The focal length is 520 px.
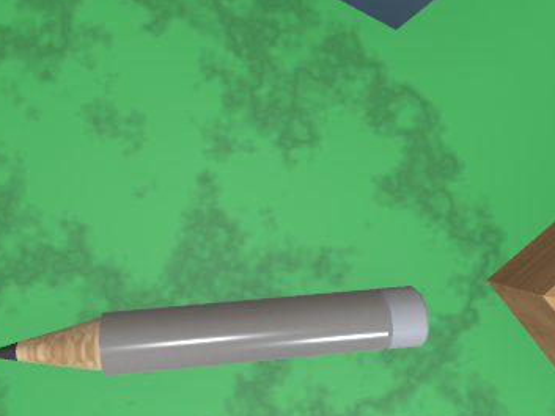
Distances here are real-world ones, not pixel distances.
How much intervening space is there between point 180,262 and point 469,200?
76 millimetres

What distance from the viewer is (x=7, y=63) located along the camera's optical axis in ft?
0.395

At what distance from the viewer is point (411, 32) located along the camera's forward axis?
13.7cm

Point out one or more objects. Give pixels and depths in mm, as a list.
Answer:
- marker (233, 332): 117 mm

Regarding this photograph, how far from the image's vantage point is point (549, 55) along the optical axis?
0.143 m

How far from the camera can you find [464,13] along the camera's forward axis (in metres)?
0.139

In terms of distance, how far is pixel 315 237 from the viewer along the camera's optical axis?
0.439 ft

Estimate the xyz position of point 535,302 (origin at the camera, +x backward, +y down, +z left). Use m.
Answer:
(-0.125, 0.021, -0.058)

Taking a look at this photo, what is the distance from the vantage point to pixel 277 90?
0.131 meters

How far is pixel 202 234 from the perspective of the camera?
12.9 cm

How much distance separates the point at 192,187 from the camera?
128mm

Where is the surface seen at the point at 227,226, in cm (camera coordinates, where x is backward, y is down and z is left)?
(-13.0, 0.5, 1.3)
